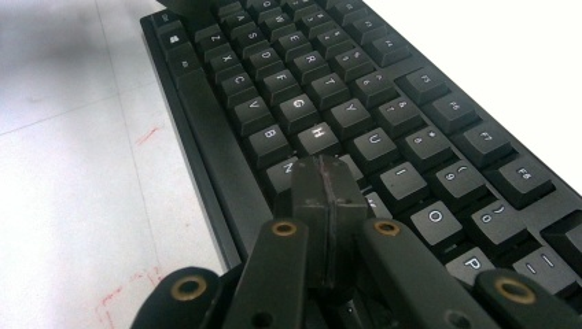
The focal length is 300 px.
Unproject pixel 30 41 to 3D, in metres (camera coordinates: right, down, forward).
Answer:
(-0.179, -0.084, 0.204)

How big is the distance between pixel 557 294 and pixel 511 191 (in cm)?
3.5

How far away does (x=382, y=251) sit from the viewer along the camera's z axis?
6.1 cm

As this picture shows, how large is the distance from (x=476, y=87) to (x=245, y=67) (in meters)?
0.13

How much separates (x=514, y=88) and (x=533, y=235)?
9.6 cm

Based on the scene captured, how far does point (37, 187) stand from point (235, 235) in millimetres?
110

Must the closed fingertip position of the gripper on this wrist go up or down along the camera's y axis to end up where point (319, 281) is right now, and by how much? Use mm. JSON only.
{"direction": "down", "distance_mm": 24}

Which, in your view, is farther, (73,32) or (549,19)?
(73,32)

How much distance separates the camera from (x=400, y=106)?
5.18 inches

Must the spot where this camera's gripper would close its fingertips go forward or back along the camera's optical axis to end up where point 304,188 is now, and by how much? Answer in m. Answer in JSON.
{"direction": "back", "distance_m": 0.031}

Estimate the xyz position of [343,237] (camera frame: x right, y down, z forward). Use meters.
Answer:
(0.014, 0.019, 0.076)

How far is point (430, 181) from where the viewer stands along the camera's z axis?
0.12m

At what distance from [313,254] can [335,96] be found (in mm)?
84

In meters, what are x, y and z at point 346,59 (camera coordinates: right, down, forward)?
(0.028, -0.053, 0.150)

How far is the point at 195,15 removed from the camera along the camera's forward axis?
179mm

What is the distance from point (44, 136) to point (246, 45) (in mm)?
121

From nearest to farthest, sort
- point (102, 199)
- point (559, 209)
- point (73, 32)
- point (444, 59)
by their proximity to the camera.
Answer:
point (559, 209) → point (102, 199) → point (444, 59) → point (73, 32)

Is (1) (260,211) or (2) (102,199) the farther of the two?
(2) (102,199)

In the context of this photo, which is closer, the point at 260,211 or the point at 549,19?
the point at 260,211

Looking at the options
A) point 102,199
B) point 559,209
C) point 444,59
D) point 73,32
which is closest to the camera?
point 559,209

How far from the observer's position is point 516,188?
0.11 meters

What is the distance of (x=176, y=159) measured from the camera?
15.0 centimetres

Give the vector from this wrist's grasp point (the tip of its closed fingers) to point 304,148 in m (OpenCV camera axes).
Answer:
(-0.003, -0.013, 0.013)

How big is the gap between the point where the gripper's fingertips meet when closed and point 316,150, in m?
0.02

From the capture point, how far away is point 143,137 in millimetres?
158

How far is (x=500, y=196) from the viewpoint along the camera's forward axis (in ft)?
0.37

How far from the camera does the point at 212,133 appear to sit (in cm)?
13.5
